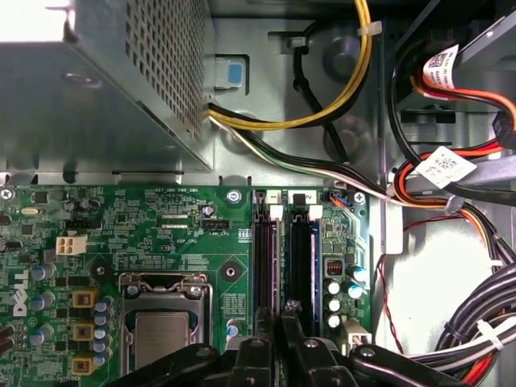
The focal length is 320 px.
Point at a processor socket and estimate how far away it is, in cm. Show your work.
Pixel: (165, 331)
Edge pixels: (134, 341), (189, 341)
Size in pixels = 189 - 134 = 55 px
Actual size ≈ 3.1 cm
Distance = focal length × actual size / size in pixels = 320 × 3.1 / 55 = 18.0 cm
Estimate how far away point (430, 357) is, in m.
0.14
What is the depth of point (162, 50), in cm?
9.1
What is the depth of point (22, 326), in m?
0.18
